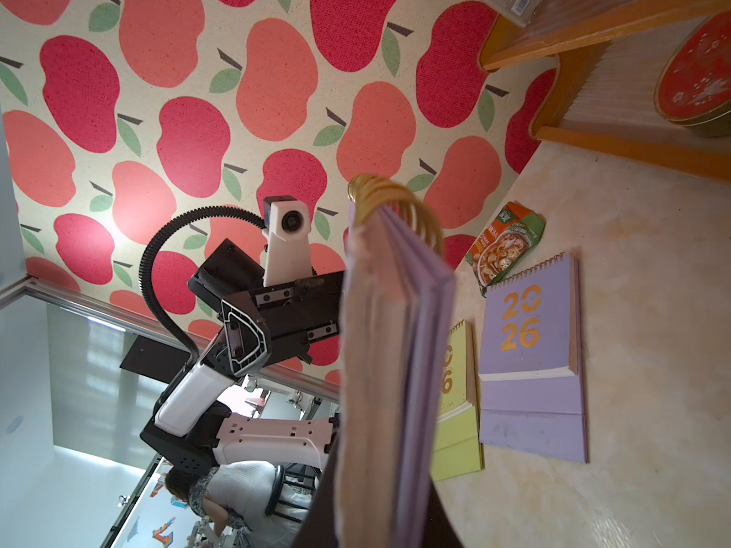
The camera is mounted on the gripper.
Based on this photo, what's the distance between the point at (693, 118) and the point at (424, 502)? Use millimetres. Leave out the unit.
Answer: 377
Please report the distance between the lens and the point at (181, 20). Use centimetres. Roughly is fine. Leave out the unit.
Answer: 51
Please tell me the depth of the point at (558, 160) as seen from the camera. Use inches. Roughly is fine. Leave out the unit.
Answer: 19
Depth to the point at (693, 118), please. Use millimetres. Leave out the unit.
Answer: 258
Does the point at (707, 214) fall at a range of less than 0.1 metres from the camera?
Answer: no
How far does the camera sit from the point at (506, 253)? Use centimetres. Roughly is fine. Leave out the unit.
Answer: 49
